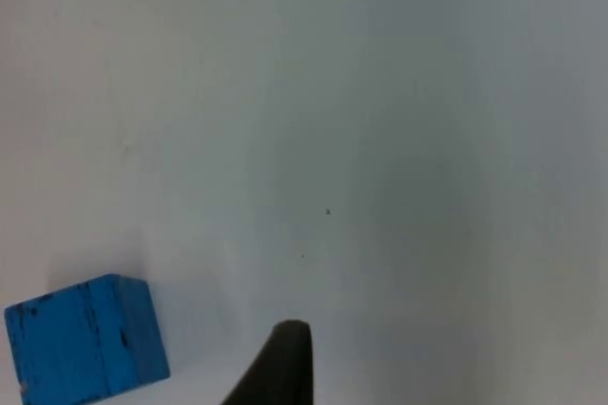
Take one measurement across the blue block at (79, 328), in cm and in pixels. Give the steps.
Real span ≈ 5.0 cm
Edge pixels: (66, 287), (102, 398)
Apparent span = √((102 - 66)² + (398 - 287)²) = 117 px
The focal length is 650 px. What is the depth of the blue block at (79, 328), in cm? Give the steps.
Depth = focal length × real span / apparent span = 650 × 5.0 / 117 = 27.8 cm
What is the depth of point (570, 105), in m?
0.352
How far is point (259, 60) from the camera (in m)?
0.359
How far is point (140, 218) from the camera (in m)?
0.339
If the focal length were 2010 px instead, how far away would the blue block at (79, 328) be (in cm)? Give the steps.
Depth = focal length × real span / apparent span = 2010 × 5.0 / 117 = 85.9 cm
